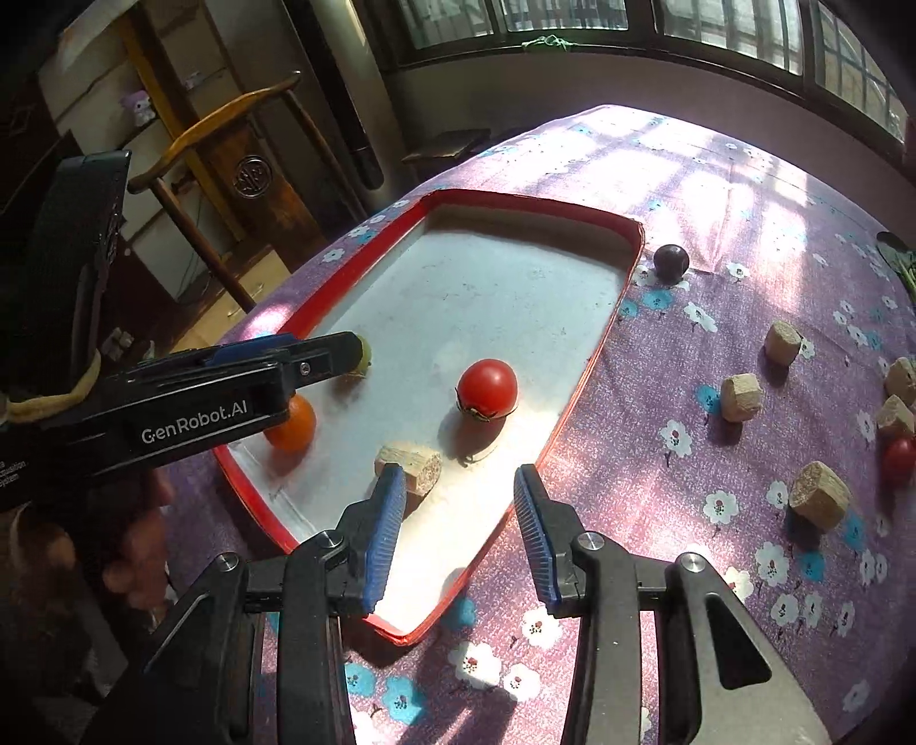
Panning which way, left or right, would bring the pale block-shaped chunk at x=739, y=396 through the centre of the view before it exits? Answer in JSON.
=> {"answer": "right"}
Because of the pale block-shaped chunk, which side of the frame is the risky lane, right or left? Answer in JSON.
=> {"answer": "right"}
